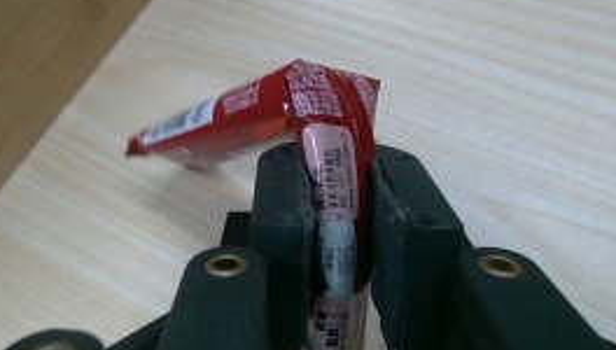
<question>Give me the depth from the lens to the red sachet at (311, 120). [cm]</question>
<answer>About 8.6 centimeters.</answer>
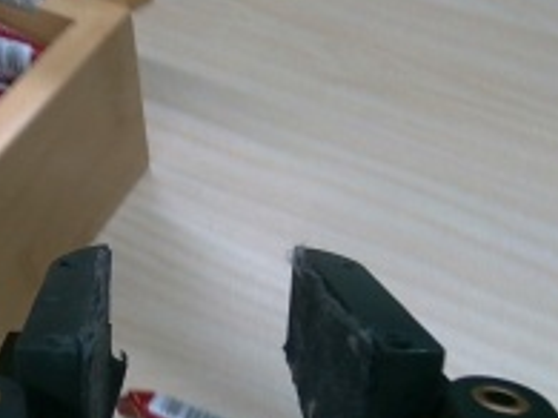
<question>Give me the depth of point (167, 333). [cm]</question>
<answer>About 20.5 centimeters.</answer>
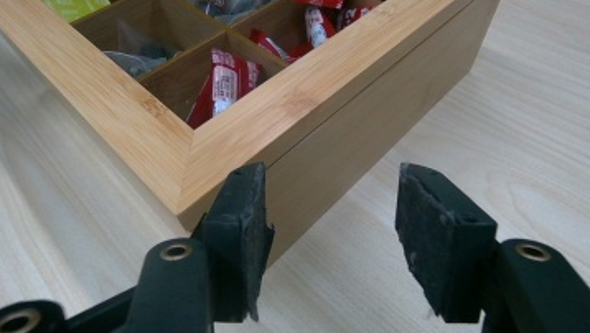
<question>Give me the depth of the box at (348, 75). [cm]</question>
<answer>About 13.8 centimeters.</answer>
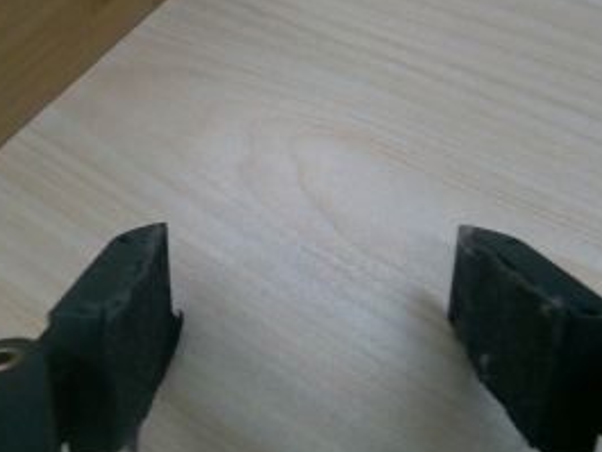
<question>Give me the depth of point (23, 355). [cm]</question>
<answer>About 6.0 centimeters.</answer>
